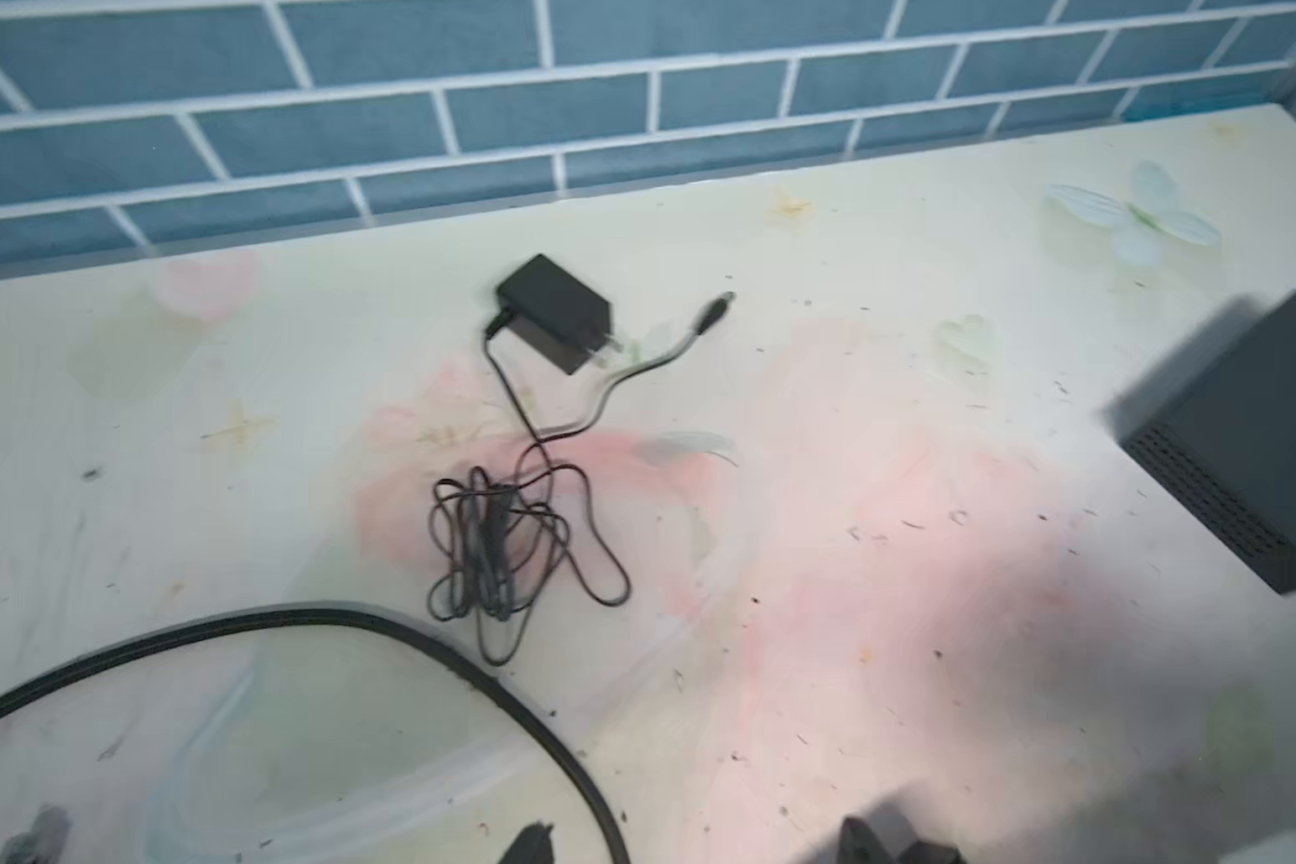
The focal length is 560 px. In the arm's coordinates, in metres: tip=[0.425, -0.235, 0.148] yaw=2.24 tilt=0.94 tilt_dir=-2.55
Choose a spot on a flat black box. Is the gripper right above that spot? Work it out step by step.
Flat black box: at (1290, 439)
Where the gripper would land: (644, 833)
Error right in the image ≈ 0.326 m
Error up in the image ≈ 0.164 m
Image right, in the arm's axes = (cos(yaw), sin(yaw)) = (cos(2.24), sin(2.24)) = (-0.620, 0.784)
Image up, in the arm's axes = (-sin(yaw), cos(yaw)) = (-0.784, -0.620)
Move = error right × image right + error up × image up = 0.326 × (-0.620, 0.784) + 0.164 × (-0.784, -0.620) = (-0.331, 0.154) m
Goal = tip + move = (0.425, -0.235) + (-0.331, 0.154) = (0.094, -0.081) m
Length of the move = √((-0.331)² + 0.154²) = 0.365 m
Lined up (within 0.02 m)? 0.365 ≥ 0.02, so no
